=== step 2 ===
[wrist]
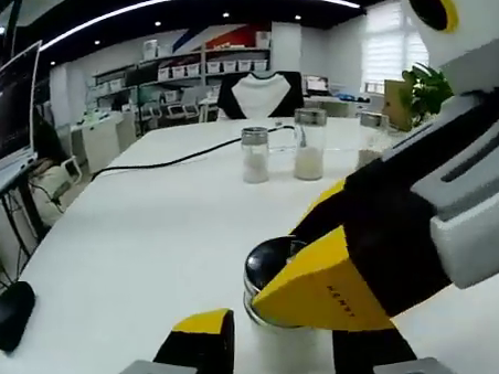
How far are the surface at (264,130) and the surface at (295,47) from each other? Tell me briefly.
Straight line: 521 cm.
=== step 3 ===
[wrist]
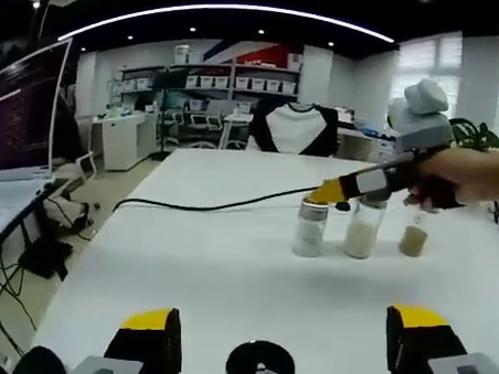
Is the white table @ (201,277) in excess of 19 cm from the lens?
Yep
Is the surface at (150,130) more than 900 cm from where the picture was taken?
Nope
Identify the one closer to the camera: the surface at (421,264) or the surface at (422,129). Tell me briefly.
The closer one is the surface at (422,129).
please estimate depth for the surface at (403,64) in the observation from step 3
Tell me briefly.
The surface at (403,64) in the observation from step 3 sits about 303 cm away.
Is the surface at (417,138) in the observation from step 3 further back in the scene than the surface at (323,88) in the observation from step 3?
Nope
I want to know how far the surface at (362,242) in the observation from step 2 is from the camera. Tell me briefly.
4 cm, roughly.
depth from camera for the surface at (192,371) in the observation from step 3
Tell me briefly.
About 17 cm from the camera.
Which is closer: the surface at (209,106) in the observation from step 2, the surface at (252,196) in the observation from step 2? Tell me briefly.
I'd say the surface at (252,196) in the observation from step 2.
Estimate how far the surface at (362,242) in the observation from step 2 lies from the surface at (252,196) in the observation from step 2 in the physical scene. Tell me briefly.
31 cm
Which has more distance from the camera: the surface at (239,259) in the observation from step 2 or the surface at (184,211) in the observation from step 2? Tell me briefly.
The surface at (184,211) in the observation from step 2 sits farther back.
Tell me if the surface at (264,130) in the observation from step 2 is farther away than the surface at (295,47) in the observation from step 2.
Nope
